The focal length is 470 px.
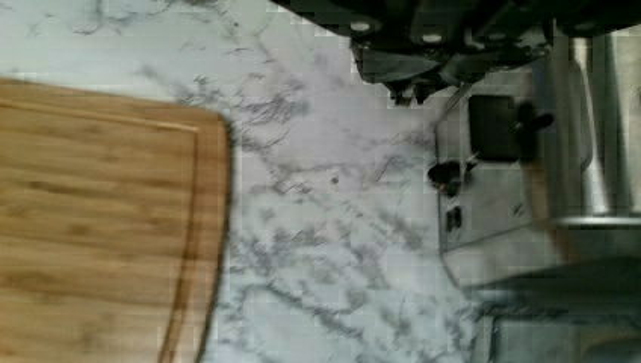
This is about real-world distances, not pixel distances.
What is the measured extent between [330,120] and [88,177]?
0.669 feet

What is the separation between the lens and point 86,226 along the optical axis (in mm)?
356

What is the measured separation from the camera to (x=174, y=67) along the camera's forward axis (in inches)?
16.56

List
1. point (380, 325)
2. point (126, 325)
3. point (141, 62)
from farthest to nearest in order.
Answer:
1. point (141, 62)
2. point (380, 325)
3. point (126, 325)

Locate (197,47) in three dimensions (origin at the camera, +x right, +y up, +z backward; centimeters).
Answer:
(-12.0, 11.8, -42.9)

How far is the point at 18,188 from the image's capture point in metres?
0.357

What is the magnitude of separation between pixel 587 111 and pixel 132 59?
362 millimetres

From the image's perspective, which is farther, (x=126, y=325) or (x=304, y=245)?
(x=304, y=245)

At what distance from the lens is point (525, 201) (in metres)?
0.261

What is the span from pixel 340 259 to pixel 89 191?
0.674 feet

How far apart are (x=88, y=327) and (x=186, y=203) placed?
0.111 meters

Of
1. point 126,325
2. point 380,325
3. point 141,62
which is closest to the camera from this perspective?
point 126,325

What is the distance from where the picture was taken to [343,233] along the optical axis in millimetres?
395

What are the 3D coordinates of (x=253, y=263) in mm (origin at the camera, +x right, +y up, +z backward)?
(-61, -71, -380)

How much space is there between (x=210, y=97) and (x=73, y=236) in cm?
15.8

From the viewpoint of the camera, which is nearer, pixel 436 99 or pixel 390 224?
pixel 390 224

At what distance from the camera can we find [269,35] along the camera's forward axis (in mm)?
439

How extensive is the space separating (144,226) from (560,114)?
0.972 ft

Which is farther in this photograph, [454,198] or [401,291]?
[401,291]

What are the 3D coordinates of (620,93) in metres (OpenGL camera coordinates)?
(0.151, 0.043, -0.241)

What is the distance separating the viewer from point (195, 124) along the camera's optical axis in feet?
1.270

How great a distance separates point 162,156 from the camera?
37.8 centimetres

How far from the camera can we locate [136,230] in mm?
359
